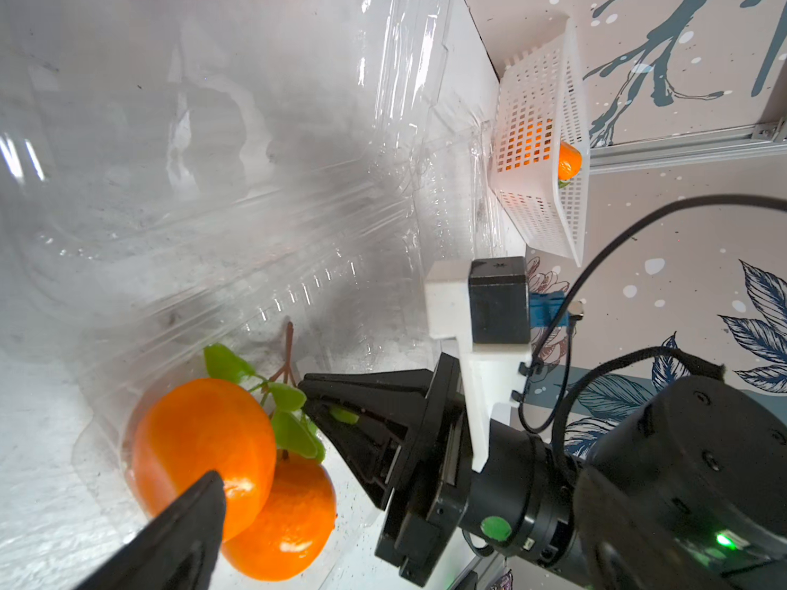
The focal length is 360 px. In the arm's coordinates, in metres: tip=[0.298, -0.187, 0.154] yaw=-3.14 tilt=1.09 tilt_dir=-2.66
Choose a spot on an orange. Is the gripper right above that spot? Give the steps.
Orange: pixel (204, 430)
Spot straight below the gripper: (206, 415)
Error right in the picture: about -0.002 m
Error up in the picture: about -0.004 m
Picture right, in the arm's axes = (cos(yaw), sin(yaw)) = (cos(-3.14), sin(-3.14)) = (-1.000, -0.002)
Picture up, in the arm's axes = (-sin(yaw), cos(yaw)) = (0.002, -1.000)
Move = error right * picture right + error up * picture up = -0.002 * (-1.000, -0.002) + (-0.004) * (0.002, -1.000) = (0.002, 0.004) m
Goal = tip + move = (0.298, -0.187) + (0.002, 0.004) = (0.300, -0.183) m
Distance to move = sqrt(0.002^2 + 0.004^2) = 0.004 m
Lined up (within 0.02 m)? 0.004 < 0.02, so yes
